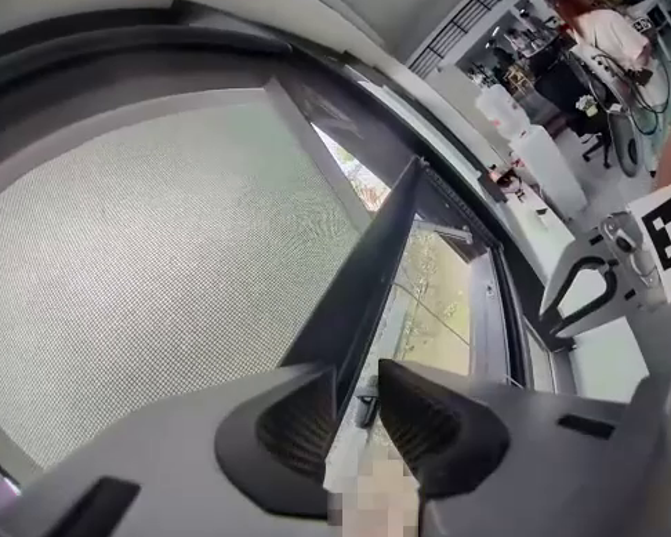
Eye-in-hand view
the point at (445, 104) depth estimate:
198.9 cm
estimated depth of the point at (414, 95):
210.5 cm
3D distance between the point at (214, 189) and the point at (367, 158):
38.0 cm
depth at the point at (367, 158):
50.7 cm
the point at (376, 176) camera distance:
53.6 cm
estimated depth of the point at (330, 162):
52.5 cm
